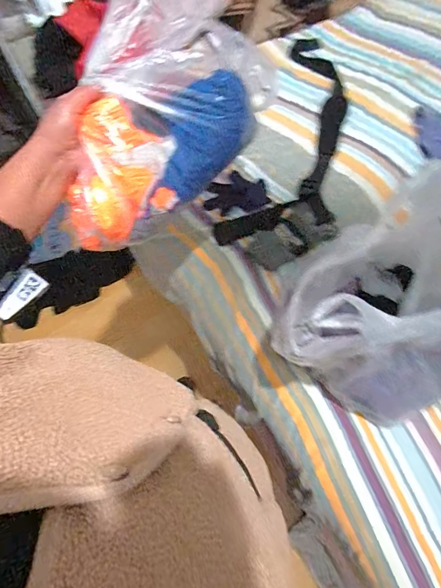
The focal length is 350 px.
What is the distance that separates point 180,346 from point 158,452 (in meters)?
0.821

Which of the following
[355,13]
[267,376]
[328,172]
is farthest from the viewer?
[355,13]

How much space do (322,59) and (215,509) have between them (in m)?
1.165

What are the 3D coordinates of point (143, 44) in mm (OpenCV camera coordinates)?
(-96, -312, 438)

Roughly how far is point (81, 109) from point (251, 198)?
0.430 metres

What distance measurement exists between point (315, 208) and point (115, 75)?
48.6 cm

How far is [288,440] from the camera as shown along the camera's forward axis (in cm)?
62.1

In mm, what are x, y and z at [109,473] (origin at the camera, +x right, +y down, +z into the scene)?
(-65, 106, 206)

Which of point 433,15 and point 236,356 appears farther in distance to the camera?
point 433,15

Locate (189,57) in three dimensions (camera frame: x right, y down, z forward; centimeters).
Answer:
(-3.8, -29.6, 43.8)

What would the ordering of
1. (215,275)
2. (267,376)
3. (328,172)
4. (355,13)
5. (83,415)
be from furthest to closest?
(355,13) → (328,172) → (215,275) → (267,376) → (83,415)

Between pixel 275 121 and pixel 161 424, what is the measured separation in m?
0.795

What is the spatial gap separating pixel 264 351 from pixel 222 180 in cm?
42.7

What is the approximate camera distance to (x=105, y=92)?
0.449m

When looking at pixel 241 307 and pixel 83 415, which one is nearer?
pixel 83 415

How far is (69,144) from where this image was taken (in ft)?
1.477

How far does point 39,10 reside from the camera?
43.10 inches

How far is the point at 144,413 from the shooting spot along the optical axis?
274 mm

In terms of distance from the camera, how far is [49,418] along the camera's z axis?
0.221 metres

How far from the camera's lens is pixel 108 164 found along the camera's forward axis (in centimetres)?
47.0

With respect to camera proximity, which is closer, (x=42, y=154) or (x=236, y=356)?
(x=42, y=154)

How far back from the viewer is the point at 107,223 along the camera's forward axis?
18.21 inches

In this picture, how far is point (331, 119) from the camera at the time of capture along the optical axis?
90.5 cm
